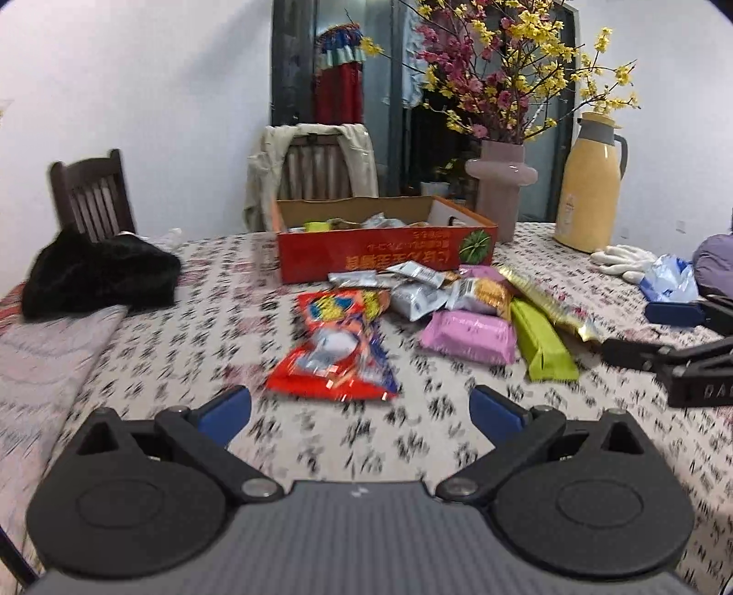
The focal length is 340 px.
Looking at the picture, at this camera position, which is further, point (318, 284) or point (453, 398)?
point (318, 284)

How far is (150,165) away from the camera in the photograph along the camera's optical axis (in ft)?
4.394

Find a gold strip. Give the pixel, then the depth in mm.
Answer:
[550, 302], 348 mm

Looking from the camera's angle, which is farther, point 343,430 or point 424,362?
point 424,362

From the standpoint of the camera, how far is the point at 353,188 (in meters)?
1.369

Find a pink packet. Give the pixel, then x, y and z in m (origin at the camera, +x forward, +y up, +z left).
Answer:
(467, 337), at (0.310, -0.032, -0.100)

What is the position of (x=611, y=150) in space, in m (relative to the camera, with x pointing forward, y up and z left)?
(0.537, 0.330, -0.540)

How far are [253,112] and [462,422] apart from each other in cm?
189.9

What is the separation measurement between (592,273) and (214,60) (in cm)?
193.7

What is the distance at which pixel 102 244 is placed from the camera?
41.4cm

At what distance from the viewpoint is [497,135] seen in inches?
22.71

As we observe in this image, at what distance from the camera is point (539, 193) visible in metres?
2.437

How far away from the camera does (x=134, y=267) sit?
40.6 cm

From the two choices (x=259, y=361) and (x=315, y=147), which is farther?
(x=315, y=147)

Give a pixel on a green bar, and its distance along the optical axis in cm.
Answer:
(543, 343), 30.0 cm

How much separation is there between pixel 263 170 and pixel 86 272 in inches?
40.33

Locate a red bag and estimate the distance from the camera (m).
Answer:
[337,353], 0.274 m

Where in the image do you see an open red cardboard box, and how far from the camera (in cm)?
(385,256), 46.5 cm

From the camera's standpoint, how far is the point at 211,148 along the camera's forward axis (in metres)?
1.584

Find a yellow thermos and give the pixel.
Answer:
(591,183)

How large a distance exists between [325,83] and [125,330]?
1361 mm

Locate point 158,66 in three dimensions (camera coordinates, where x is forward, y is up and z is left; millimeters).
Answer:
(1180, 1193, 1023)

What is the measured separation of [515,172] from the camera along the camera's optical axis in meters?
0.575
